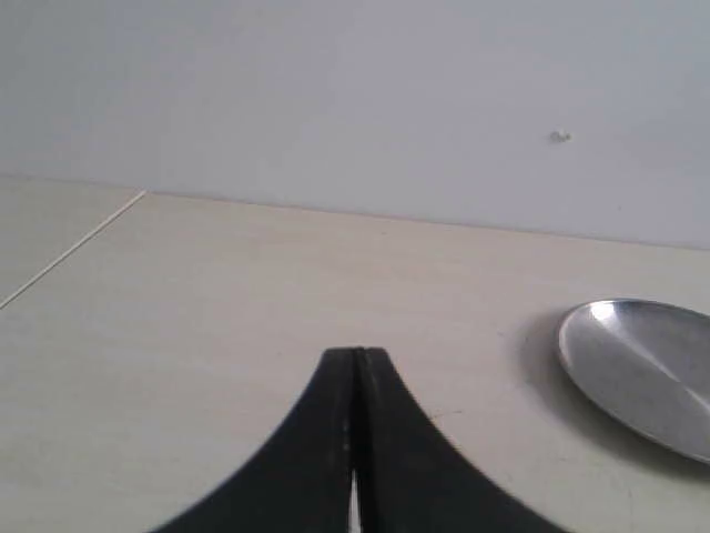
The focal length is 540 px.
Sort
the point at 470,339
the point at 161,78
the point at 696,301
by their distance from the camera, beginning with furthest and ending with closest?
the point at 161,78
the point at 696,301
the point at 470,339

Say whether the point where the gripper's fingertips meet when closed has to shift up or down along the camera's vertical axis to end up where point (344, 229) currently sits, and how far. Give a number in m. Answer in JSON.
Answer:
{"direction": "up", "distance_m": 0.047}

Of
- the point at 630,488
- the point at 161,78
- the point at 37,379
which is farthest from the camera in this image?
the point at 161,78

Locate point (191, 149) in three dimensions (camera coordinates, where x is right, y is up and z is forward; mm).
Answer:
(-205, 117, 696)

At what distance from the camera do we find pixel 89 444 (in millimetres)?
360

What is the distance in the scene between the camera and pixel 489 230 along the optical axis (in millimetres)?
705

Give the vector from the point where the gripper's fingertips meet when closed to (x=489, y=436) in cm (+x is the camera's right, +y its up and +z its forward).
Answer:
(9.4, -10.4, 26.3)

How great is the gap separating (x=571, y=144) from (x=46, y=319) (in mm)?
580

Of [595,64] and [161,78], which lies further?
[161,78]

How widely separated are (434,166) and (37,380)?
0.471 meters

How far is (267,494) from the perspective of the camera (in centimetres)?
6.5

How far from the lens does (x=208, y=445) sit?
14.35 inches

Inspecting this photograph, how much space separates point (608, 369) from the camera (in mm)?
452

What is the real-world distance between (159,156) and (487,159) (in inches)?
16.34

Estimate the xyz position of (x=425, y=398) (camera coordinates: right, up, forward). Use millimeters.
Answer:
(55, -118, 414)

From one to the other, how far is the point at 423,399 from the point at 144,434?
0.649ft

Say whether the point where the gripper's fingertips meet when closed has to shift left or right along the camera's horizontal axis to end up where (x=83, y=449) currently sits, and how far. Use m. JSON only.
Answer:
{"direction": "left", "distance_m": 0.176}

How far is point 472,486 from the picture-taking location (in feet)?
0.224

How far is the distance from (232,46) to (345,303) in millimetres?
328

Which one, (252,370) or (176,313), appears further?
(176,313)

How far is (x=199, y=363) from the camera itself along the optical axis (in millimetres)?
436

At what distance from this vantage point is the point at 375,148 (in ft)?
2.203

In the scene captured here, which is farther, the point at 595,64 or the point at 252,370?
the point at 595,64

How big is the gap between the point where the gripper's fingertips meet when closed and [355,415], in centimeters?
2.4

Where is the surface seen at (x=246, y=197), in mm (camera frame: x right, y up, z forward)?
(-140, 59, 723)

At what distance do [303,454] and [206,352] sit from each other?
396 mm

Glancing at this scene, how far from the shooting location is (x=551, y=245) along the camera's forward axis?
67.1 cm
